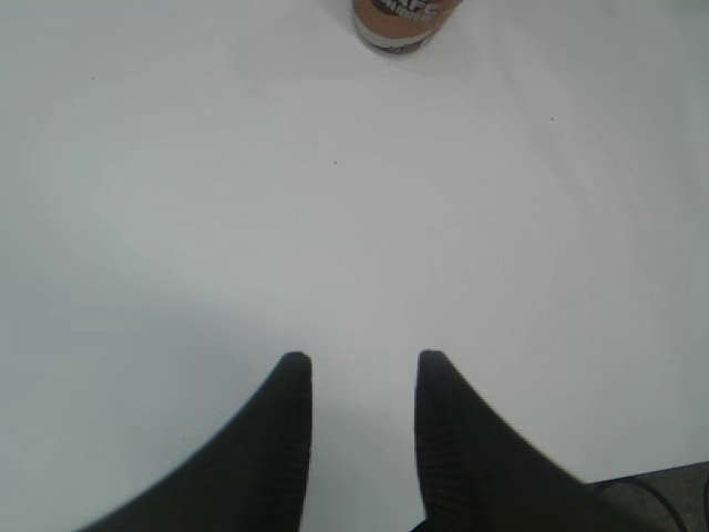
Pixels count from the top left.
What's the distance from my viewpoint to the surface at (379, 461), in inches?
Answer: Approximately 12.9 inches
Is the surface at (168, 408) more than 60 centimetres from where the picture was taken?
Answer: No
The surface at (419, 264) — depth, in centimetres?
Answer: Approximately 34.4 centimetres
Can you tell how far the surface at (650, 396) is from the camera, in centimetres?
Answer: Approximately 37.2 centimetres
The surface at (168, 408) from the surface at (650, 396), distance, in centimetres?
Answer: Approximately 31.1 centimetres
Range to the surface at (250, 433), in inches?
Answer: Approximately 3.3 inches
